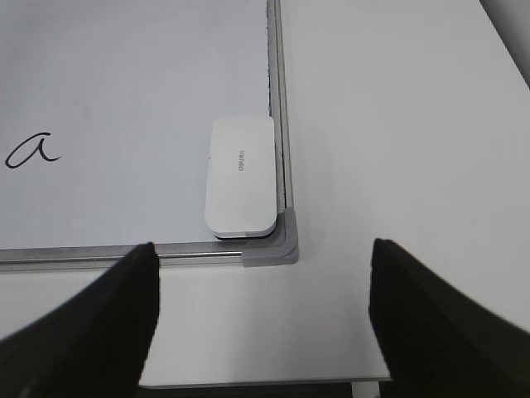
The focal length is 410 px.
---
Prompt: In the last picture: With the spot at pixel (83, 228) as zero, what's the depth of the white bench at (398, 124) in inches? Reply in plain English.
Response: The gap is 2.7 in.

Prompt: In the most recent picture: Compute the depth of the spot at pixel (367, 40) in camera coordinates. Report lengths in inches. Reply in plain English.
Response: The depth is 20.8 in.

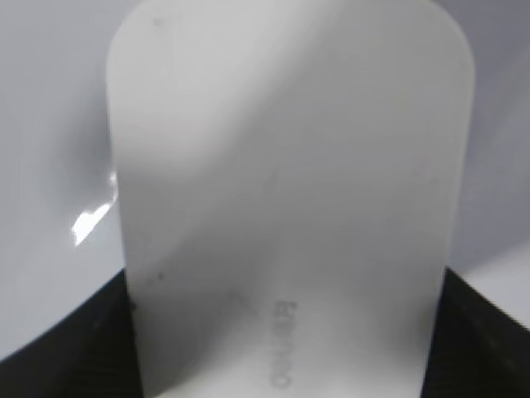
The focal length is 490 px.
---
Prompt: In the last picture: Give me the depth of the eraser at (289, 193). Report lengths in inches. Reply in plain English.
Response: It's about 3.5 in away.

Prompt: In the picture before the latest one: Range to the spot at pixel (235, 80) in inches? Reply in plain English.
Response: 18.8 in or so.

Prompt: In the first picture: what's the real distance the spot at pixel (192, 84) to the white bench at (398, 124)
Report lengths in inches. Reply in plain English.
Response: Roughly 9.3 in in a straight line.

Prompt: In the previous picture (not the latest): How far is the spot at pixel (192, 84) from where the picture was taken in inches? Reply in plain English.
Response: The camera is 18.8 in from the spot at pixel (192, 84).

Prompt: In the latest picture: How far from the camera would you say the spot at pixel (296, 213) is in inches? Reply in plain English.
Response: I'd say 3.5 in.

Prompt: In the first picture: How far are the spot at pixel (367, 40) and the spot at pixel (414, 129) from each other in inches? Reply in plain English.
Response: I get 6.4 in.

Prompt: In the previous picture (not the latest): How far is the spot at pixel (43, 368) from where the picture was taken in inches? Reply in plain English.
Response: It's about 2.5 in away.

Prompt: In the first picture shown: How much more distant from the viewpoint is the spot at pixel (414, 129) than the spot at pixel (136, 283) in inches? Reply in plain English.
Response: Estimated 13.0 in.

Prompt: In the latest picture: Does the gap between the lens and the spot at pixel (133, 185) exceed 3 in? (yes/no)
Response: Yes

